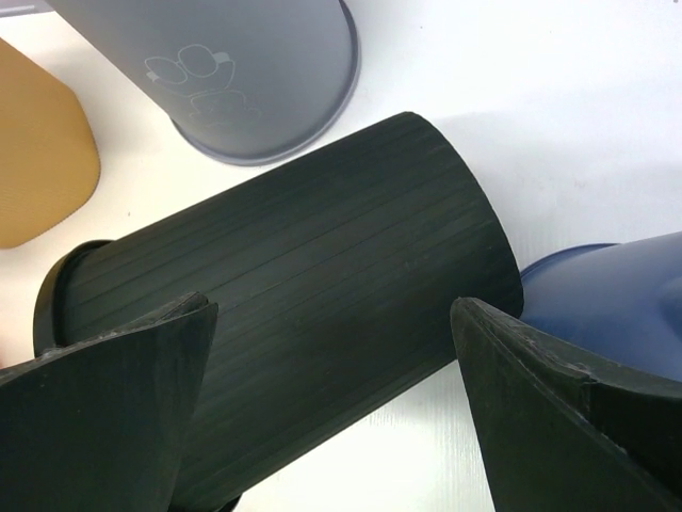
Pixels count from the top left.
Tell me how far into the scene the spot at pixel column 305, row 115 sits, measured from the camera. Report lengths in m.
That's 0.417 metres.
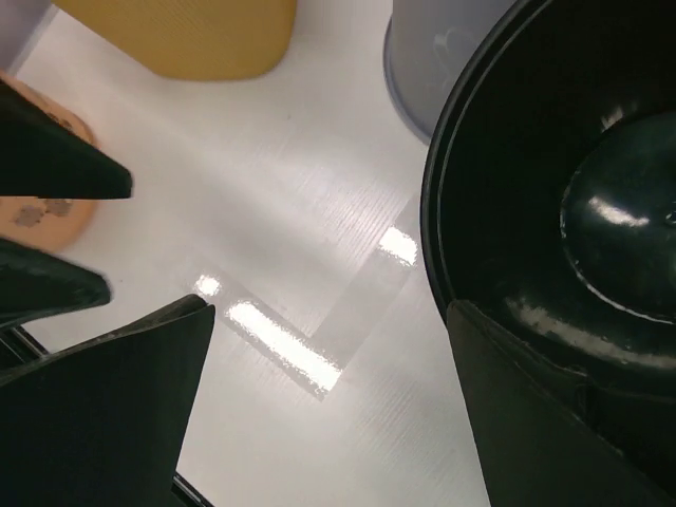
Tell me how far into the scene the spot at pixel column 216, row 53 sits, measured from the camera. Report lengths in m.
That's 0.431 metres.
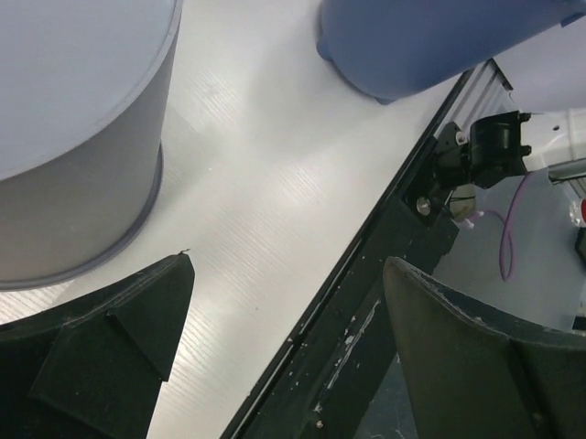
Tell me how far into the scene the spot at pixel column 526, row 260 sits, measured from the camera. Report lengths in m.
That's 0.680 metres.
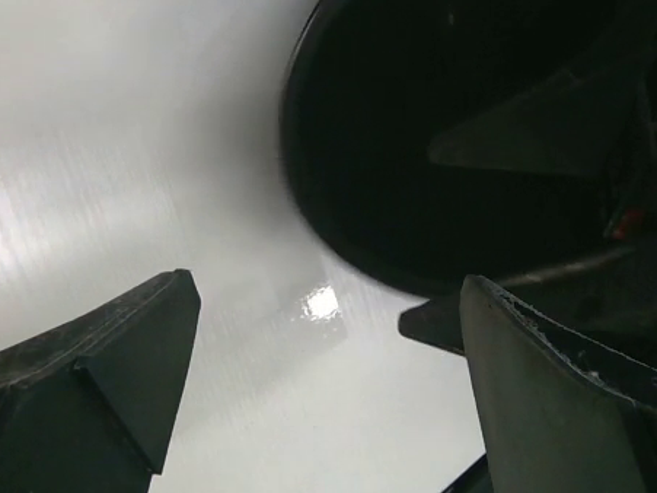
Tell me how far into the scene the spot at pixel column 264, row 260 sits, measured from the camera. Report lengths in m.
That's 0.427 metres.
